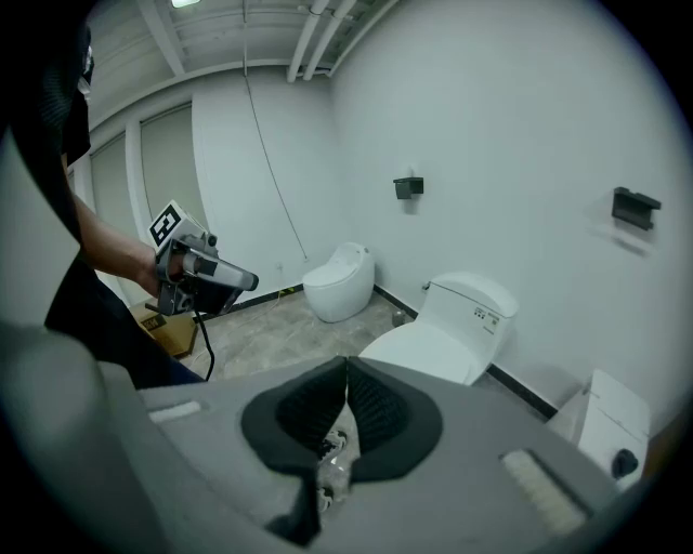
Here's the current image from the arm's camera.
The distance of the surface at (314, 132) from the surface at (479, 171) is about 176.3 centimetres.
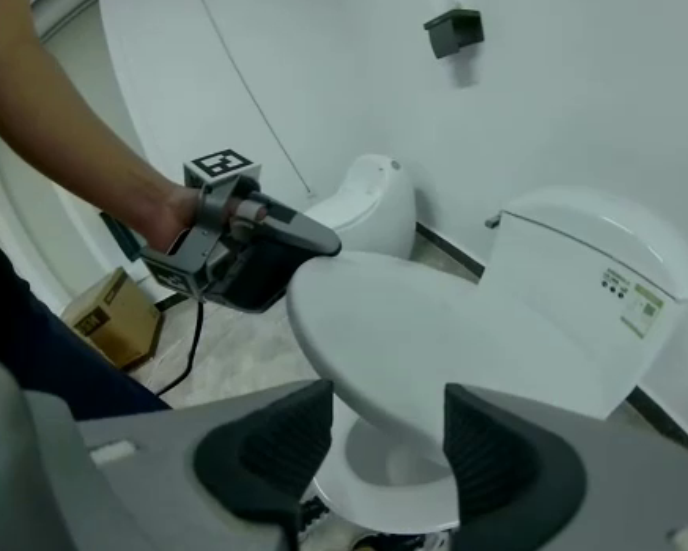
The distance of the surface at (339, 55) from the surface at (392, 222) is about 127.1 centimetres.
